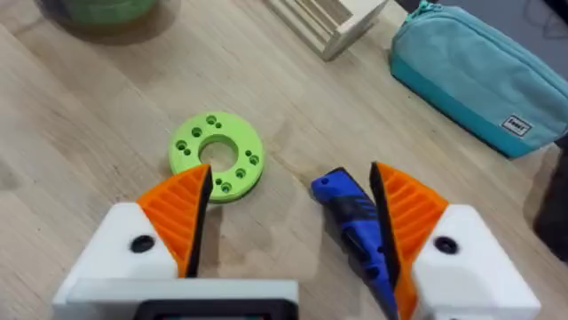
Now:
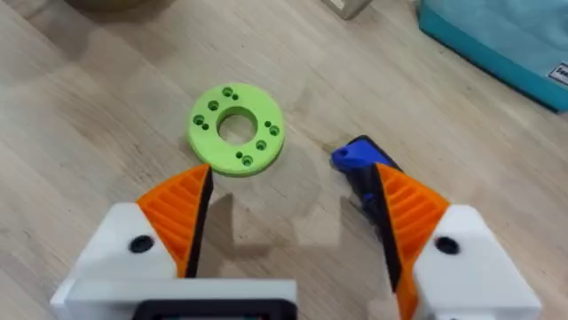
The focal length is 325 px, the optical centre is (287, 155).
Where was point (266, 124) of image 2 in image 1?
[247, 153]
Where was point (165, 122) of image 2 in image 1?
[147, 145]
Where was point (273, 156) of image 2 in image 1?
[252, 185]
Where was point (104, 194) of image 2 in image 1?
[77, 214]
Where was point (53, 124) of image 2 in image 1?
[30, 139]
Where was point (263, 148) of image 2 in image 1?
[242, 175]
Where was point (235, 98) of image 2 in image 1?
[218, 126]
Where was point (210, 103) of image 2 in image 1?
[194, 129]
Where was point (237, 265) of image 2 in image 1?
hidden
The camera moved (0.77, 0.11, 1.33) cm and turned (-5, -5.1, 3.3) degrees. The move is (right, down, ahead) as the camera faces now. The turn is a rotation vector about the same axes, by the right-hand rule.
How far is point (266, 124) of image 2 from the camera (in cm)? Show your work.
In image 1: (247, 153)
Lens distortion: small
Without the rotation = (247, 153) rotated by (5, 5.1, -3.3) degrees = (275, 126)
Shift in x = 275 − 266 = 9 px, too small to triangulate
Depth ≈ 30.9 cm
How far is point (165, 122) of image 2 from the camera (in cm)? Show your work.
In image 1: (147, 145)
Lens distortion: small
Without the rotation = (147, 145) rotated by (5, 5.1, -3.3) degrees = (178, 124)
Shift in x = 178 − 165 = 13 px
Pixels from centre = 178 − 287 = -109 px
Depth = (focal length × move right − pixels from centre × move ahead) / shift = (325 × 0.77 − (-109) × 1.33) / 13 = (250.25 − (-144.97)) / 13 = 395.22 / 13 = 30.4 cm
